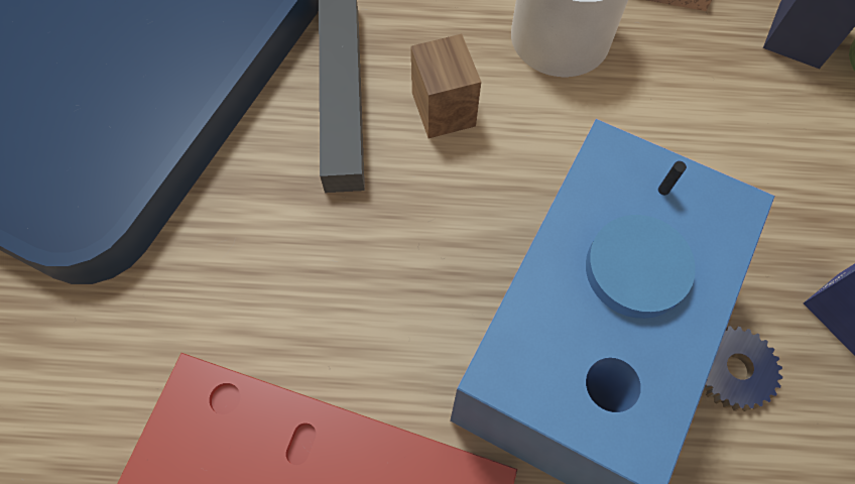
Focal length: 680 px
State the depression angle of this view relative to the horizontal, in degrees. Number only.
67
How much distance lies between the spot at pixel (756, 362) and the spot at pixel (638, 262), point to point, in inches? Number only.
4.0
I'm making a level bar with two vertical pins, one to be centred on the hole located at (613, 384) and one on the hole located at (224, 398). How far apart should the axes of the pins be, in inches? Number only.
6.0
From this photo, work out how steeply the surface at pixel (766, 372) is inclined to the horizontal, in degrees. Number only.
0
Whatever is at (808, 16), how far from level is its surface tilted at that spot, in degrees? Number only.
90
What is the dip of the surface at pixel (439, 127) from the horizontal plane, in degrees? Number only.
90
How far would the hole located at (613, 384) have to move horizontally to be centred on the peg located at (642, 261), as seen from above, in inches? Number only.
1.8
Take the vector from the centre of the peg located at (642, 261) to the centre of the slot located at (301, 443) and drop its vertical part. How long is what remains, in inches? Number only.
5.6
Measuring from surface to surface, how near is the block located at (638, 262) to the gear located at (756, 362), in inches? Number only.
0.4
